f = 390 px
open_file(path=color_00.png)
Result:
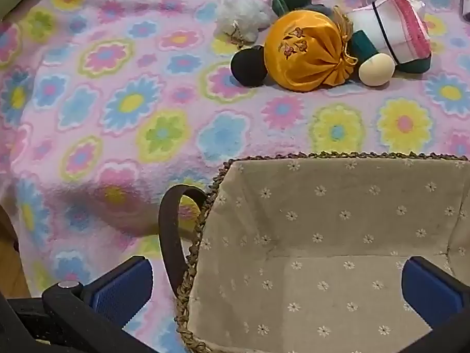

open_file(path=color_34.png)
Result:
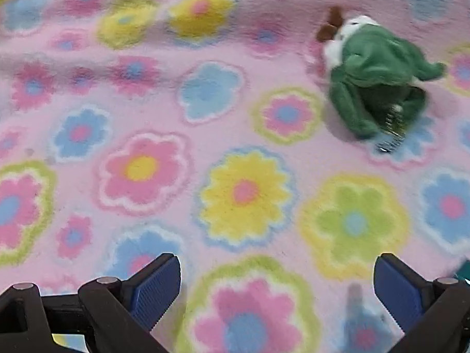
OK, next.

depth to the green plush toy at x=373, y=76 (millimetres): 219
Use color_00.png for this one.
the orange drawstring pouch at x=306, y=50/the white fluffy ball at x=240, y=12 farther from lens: white fluffy ball
